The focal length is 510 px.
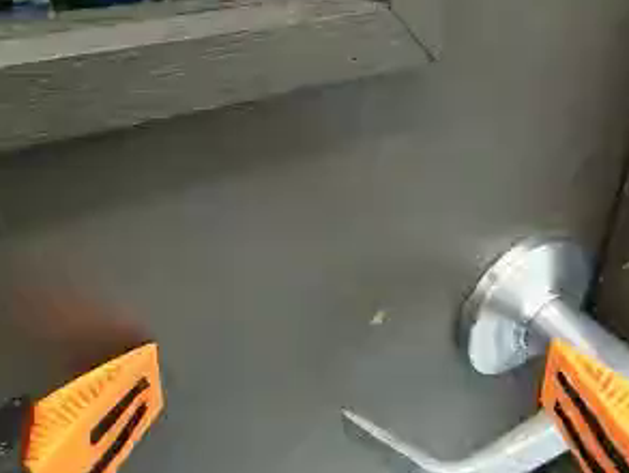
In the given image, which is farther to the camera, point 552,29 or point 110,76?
point 552,29

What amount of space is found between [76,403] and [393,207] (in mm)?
134

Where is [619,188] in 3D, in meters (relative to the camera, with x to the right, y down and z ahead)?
(0.171, -0.027, 0.276)

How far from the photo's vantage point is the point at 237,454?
0.785 feet

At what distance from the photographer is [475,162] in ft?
0.727

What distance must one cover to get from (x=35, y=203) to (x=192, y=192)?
0.045 m

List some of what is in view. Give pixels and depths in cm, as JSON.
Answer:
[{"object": "lever handle", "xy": [486, 467], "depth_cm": 19.9}]

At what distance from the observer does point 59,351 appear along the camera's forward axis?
0.177 meters

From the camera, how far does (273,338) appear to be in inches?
8.54

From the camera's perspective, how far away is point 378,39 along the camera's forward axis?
16.0 cm

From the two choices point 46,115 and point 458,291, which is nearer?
point 46,115

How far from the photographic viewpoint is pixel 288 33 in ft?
0.484

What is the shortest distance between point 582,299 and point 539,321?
6.6 cm

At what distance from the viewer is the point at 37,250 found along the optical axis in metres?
0.159

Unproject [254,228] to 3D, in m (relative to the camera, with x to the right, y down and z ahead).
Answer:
(-0.022, -0.003, 0.188)

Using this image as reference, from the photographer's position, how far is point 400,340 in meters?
0.254

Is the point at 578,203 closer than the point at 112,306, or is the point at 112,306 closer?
the point at 112,306

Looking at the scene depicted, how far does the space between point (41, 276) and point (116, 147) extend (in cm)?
4.7
